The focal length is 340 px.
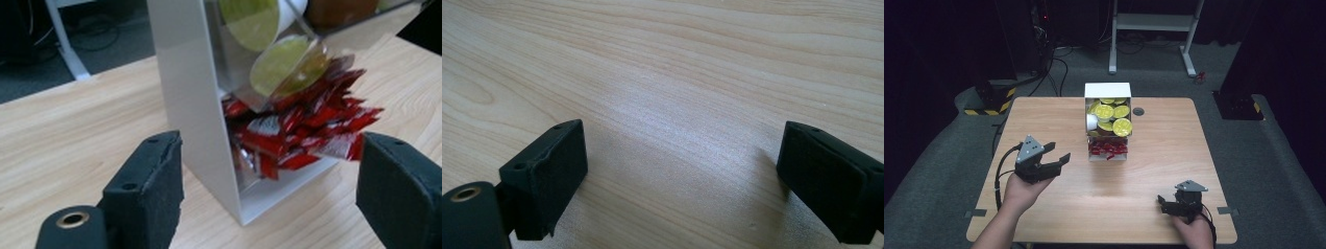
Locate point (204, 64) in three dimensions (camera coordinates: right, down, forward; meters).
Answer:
(-0.011, -0.041, 0.238)

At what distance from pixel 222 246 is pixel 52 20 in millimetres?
1848

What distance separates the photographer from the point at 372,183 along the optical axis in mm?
92

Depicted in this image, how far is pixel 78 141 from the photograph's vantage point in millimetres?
397

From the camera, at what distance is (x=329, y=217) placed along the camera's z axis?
31.2 centimetres

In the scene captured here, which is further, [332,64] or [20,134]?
[20,134]

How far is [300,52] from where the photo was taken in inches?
6.64

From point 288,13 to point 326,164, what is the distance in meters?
0.237

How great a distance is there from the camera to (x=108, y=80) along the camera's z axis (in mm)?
490

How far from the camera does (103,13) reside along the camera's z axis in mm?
2115

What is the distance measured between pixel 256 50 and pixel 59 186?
25.9cm

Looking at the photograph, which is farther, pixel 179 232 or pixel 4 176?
pixel 4 176

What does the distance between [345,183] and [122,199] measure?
31.6cm

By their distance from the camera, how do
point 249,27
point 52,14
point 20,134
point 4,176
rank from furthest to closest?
point 52,14 → point 20,134 → point 4,176 → point 249,27

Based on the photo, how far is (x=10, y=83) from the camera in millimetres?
1605

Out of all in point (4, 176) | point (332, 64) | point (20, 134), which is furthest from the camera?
point (20, 134)

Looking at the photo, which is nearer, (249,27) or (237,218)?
(249,27)

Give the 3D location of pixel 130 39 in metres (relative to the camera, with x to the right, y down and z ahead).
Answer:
(-0.497, -0.468, 1.916)

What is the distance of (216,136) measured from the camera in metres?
0.271

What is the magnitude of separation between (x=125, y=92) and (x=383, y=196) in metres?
0.422

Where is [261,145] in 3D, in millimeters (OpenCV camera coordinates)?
(29, 15, 235)

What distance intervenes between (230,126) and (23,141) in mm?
267

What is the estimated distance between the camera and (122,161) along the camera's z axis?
1.218ft
